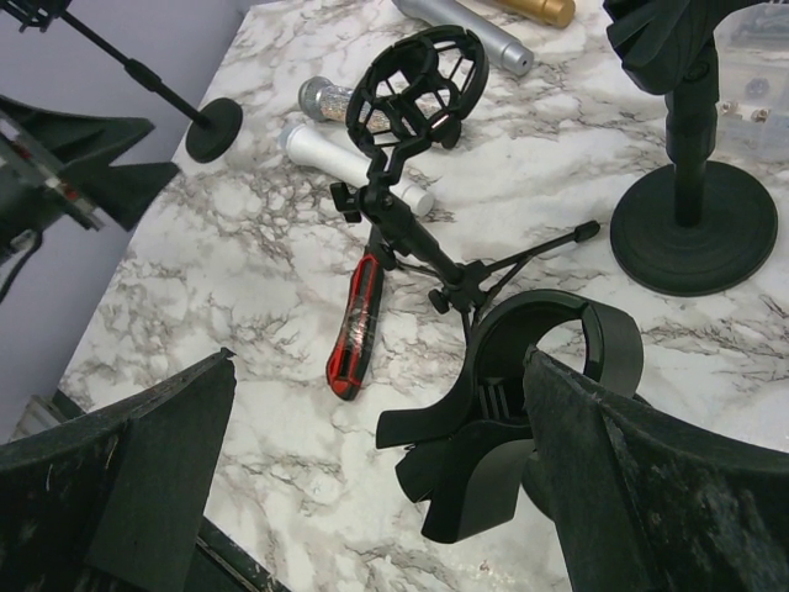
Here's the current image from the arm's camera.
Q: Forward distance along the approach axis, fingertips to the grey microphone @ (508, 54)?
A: 41.7 centimetres
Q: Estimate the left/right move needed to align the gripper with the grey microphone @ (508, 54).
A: right: 12.1 centimetres
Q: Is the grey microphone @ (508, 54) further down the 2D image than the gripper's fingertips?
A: no
